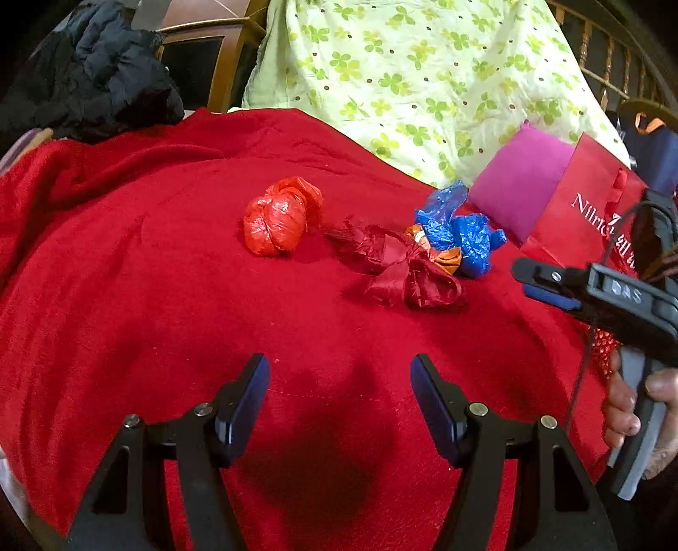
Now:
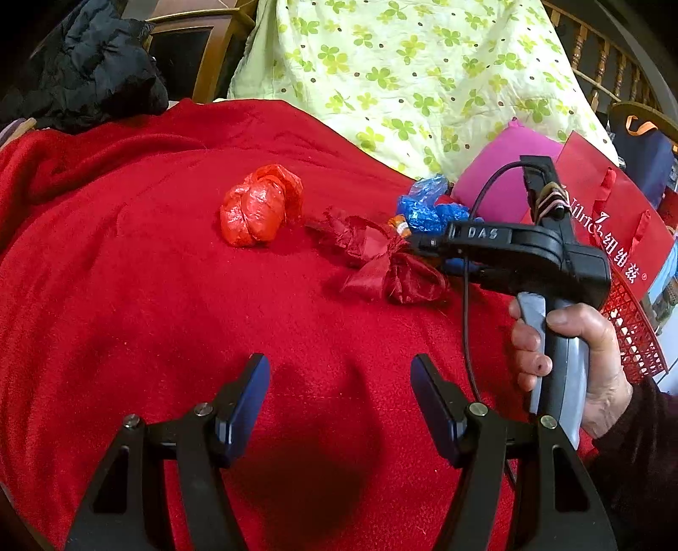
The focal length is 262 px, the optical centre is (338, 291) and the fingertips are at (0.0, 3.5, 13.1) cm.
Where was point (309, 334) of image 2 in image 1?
[331, 337]
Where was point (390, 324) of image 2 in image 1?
[408, 328]
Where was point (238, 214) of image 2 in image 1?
[261, 225]
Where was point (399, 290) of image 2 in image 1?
[418, 294]
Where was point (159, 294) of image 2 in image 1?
[186, 301]
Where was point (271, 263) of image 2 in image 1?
[294, 271]
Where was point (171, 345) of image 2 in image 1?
[200, 349]
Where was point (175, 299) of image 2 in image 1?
[202, 306]
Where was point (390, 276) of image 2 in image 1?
[409, 280]
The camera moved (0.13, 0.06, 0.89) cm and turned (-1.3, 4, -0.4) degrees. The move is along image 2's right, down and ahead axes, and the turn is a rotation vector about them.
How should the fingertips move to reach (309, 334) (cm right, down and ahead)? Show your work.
Match in image 1: (331, 337)
Lens distortion: small
With the camera's turn undone = (331, 337) rotated by (1.3, -4, 0.4) degrees = (312, 331)
Parallax in x = 312 - 309 = 3 px, too small to triangulate
Depth ≈ 15.7 cm
Right of the camera = (x - centre x) * depth / focal length = (309 - 338) * 15.7 / 262 = -1.7 cm
Down from the camera = (y - centre y) * depth / focal length = (334 - 291) * 15.7 / 262 = 2.6 cm
Offset = (right, down, depth) - fingertips = (-1.7, 2.6, 15.7) - (0.0, 3.5, 13.1) = (-1.7, -0.9, 2.6) cm
Would the fingertips close on that exact spot? no
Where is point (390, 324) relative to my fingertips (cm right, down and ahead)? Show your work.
Match in image 1: (408, 328)
Lens distortion: small
With the camera's turn undone = (408, 328) rotated by (1.3, -4, 0.4) degrees = (388, 322)
Parallax in x = 388 - 390 = -2 px, too small to triangulate
Depth ≈ 18.7 cm
Right of the camera ≈ 3.8 cm
Down from the camera ≈ 2.5 cm
Offset = (right, down, depth) - fingertips = (3.8, 2.5, 18.7) - (0.0, 3.5, 13.1) = (3.8, -1.0, 5.6) cm
Would the fingertips close on that exact spot? no
